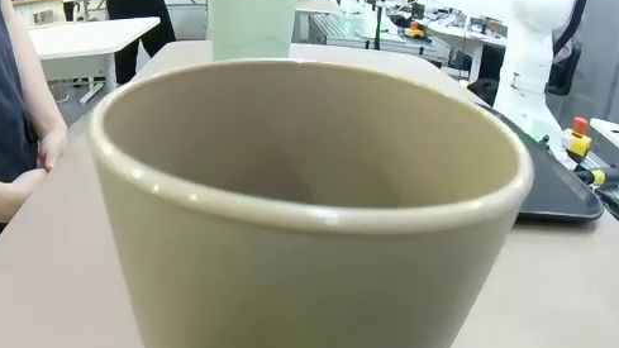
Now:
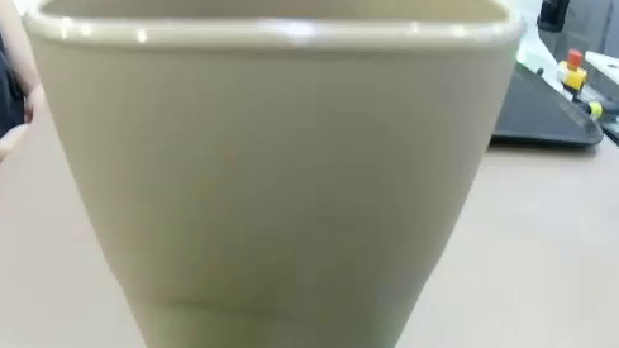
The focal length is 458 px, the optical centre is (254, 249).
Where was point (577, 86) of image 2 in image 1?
[582, 153]
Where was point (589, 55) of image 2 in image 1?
[594, 121]
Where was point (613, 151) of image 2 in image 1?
[614, 225]
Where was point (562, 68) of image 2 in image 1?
[567, 136]
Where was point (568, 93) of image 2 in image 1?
[572, 160]
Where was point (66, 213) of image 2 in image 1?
[78, 269]
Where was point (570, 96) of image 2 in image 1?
[573, 165]
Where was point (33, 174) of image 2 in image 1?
[46, 225]
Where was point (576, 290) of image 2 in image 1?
out of view
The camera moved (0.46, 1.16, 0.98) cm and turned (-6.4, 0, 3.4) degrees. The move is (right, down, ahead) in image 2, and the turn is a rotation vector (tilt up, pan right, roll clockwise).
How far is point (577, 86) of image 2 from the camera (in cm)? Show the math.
Match in image 1: (582, 153)
Lens distortion: too large to triangulate
Estimated depth: about 83.6 cm
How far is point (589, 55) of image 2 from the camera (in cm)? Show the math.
Match in image 1: (594, 121)
Lens distortion: too large to triangulate
Estimated depth: about 95.5 cm
